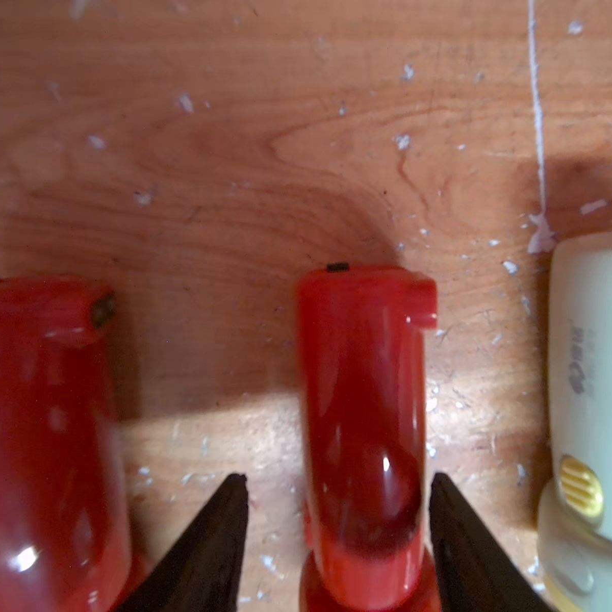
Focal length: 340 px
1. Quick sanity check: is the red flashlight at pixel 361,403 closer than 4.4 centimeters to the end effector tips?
yes
